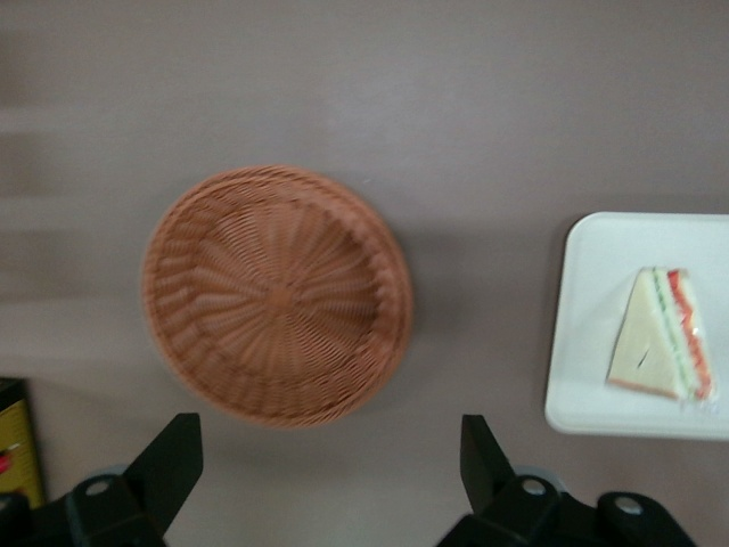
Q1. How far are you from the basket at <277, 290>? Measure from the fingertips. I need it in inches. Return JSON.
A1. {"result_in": 14.3}

